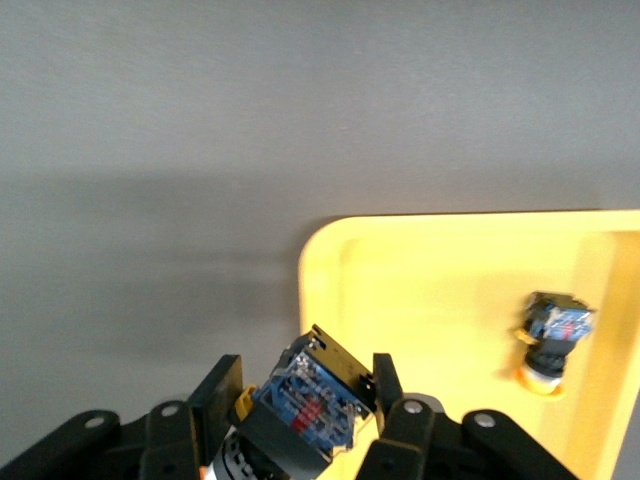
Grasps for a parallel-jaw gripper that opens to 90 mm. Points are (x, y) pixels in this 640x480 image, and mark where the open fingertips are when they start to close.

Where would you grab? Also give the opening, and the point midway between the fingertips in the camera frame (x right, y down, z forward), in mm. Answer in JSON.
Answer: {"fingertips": [[498, 331], [577, 352]], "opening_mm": 73, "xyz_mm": [176, 82, 314]}

